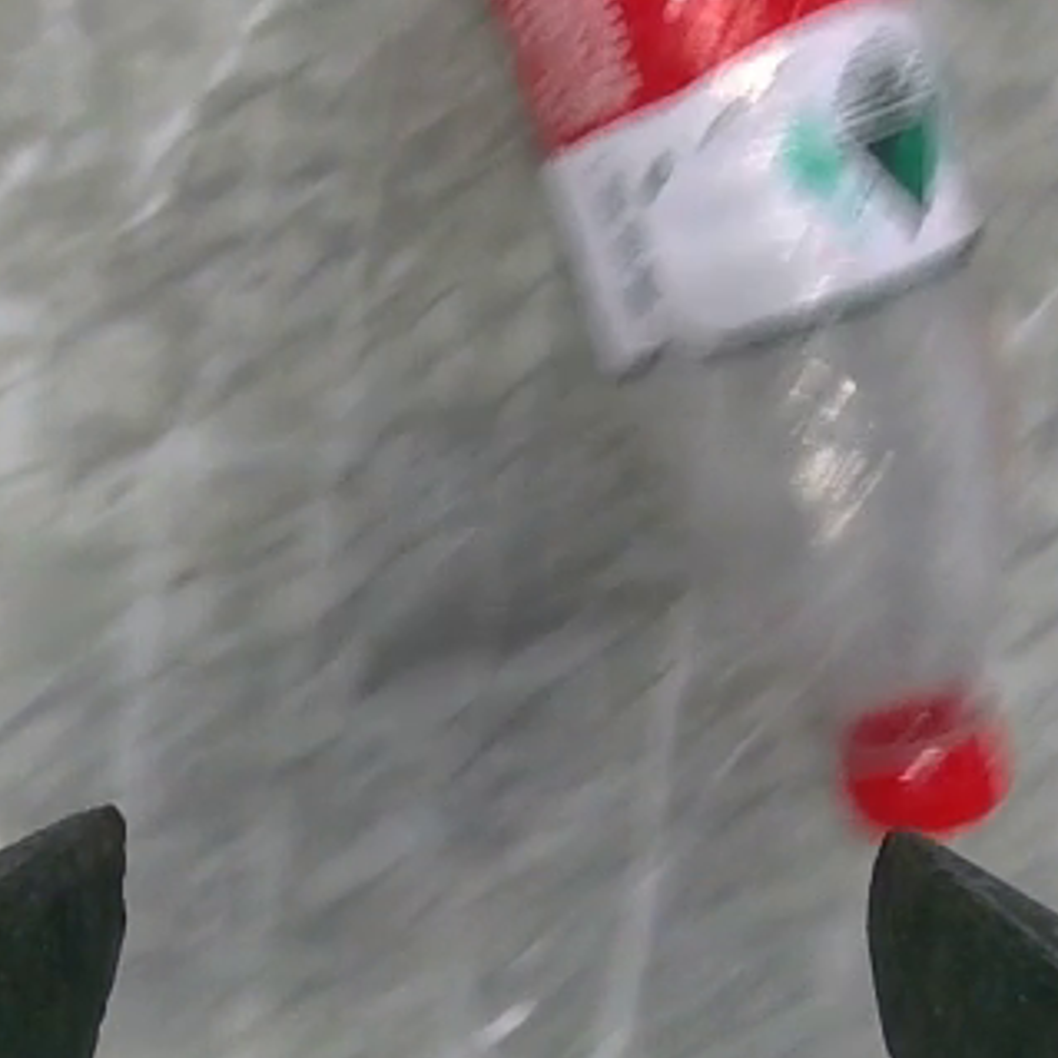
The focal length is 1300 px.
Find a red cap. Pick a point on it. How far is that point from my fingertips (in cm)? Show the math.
Where the fingertips would meet: at (494, 849), depth ≈ 14.9 cm
Red cap: at (923, 767), depth ≈ 24.0 cm
Ahead = object depth - fingertip depth = 24.0 - 14.9 = 9.1 cm
Right of the fingertips ≈ 7.6 cm
Down from the fingertips ≈ -0.4 cm
Total distance = √(ahead² + right² + down²) = √(9.1² + 7.6² + (-0.4)²) = 11.9 cm
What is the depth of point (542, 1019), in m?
0.272
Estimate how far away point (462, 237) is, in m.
0.235
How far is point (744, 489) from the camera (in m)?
0.226
